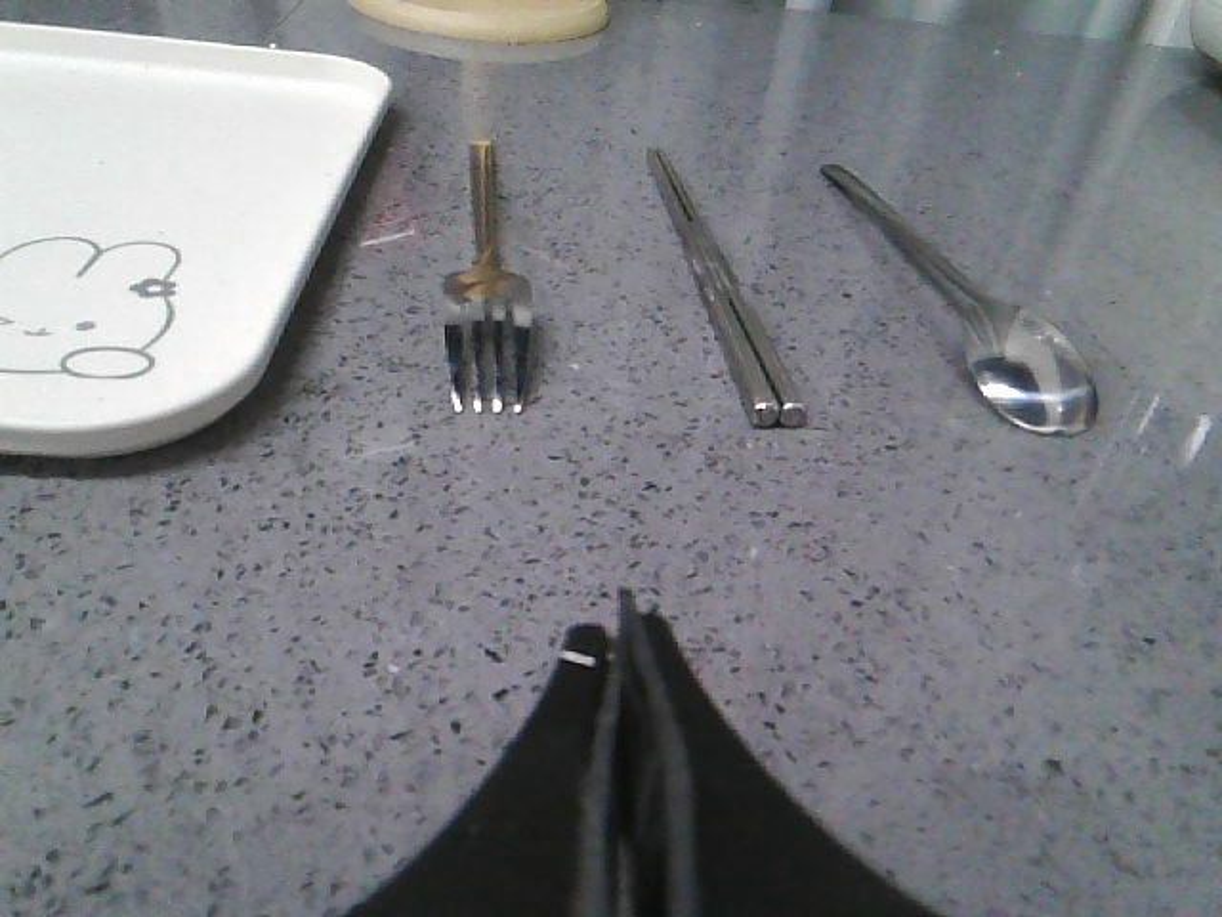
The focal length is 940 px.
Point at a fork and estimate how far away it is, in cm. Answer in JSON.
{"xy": [489, 314], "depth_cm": 23.7}
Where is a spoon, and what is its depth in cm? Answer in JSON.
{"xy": [1024, 363], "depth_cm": 26.9}
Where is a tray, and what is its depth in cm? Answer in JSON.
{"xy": [176, 172], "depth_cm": 32.0}
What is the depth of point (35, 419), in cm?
18.9
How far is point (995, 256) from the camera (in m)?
0.338
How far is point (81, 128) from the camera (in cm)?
34.1
